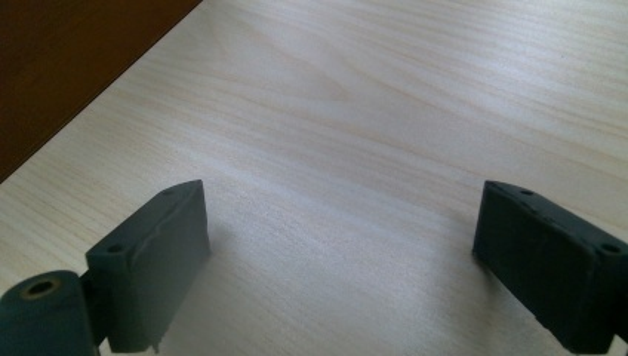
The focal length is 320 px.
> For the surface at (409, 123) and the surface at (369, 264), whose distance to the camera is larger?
the surface at (409, 123)
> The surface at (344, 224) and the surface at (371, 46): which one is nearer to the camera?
the surface at (344, 224)
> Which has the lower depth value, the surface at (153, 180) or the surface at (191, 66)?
the surface at (153, 180)
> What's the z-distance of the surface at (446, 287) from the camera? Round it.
4 in
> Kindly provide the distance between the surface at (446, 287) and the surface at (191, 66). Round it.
5 in
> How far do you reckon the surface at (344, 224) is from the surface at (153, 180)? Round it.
3 in
